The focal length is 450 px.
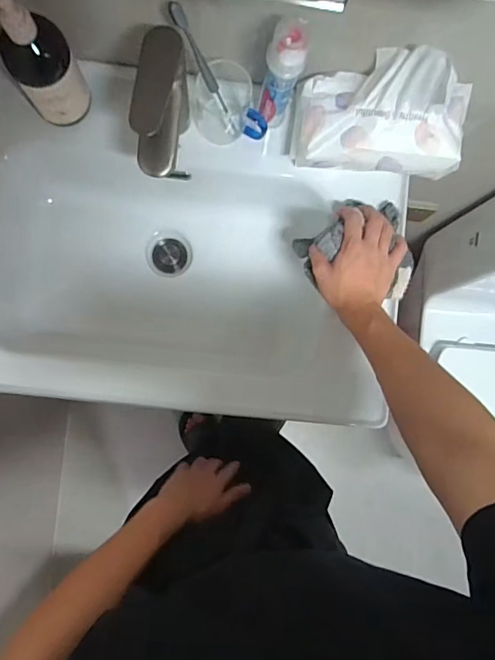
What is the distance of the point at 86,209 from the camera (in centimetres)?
71.9

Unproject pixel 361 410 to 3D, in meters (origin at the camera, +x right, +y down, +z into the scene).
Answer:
(0.162, 0.116, 0.636)

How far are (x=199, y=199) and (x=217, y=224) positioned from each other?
0.051 meters

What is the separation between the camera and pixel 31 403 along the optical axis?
4.226 ft

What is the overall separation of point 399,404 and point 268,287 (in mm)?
382

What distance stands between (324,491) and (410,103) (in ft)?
1.774

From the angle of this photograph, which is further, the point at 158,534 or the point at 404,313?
the point at 404,313

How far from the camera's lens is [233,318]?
802 millimetres

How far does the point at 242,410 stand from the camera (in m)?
0.688

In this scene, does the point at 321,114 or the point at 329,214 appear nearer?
the point at 321,114

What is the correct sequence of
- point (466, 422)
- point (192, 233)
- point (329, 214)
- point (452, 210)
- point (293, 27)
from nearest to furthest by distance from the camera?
point (466, 422) → point (293, 27) → point (329, 214) → point (192, 233) → point (452, 210)

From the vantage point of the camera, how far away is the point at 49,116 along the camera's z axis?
592 millimetres

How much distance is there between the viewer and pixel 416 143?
59.5 centimetres

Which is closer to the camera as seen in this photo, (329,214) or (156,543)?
(156,543)

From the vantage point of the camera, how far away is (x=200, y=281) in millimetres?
797

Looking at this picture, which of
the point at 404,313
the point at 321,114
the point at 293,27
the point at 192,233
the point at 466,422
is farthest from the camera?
the point at 404,313

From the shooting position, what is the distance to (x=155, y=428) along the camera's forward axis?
4.648 feet

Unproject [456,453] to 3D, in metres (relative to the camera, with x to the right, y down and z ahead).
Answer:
(0.176, 0.105, 0.379)

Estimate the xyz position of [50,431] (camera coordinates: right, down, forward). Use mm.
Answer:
(-612, 315, 1355)

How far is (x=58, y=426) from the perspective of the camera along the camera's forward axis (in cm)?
138.2

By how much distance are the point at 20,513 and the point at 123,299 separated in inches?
34.18

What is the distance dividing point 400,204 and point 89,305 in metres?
0.509

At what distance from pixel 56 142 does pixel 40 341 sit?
0.982 feet
